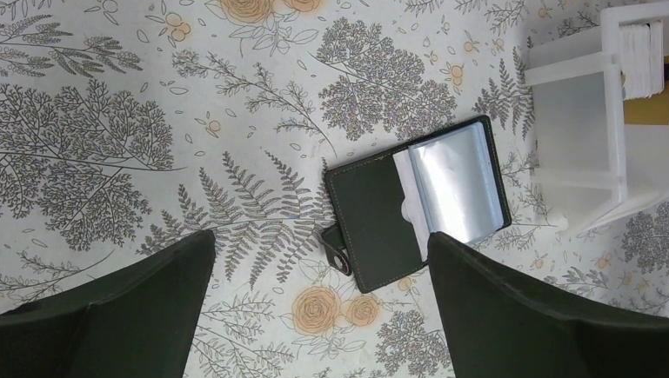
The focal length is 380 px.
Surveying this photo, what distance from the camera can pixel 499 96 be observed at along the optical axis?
0.333m

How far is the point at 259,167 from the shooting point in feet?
0.878

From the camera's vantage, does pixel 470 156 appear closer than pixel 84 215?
No

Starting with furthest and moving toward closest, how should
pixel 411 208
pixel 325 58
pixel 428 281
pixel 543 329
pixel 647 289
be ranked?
pixel 647 289, pixel 428 281, pixel 411 208, pixel 325 58, pixel 543 329

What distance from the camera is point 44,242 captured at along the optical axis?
0.227 metres

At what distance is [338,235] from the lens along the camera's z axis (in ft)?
0.946

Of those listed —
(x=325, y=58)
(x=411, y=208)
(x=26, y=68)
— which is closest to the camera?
(x=26, y=68)

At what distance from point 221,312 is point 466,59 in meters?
0.282

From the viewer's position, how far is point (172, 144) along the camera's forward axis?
24.7 centimetres

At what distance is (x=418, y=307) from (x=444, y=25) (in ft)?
0.781

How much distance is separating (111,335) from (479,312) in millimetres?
91

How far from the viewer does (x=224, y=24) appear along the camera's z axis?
25.0 centimetres

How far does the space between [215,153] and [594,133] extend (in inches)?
11.49

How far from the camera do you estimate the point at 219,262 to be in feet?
0.868

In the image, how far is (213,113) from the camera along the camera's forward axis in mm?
254

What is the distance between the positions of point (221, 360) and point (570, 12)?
0.428 meters

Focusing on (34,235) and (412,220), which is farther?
(412,220)

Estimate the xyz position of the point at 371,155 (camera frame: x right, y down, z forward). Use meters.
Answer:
(0.029, -0.027, 0.296)

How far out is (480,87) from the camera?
0.325 meters

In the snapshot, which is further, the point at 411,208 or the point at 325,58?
the point at 411,208

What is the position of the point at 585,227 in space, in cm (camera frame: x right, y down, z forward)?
(22.8, 3.5, 34.2)

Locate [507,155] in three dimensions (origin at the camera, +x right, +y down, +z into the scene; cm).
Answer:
(15.8, -3.0, 34.3)

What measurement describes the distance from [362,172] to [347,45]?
96 mm
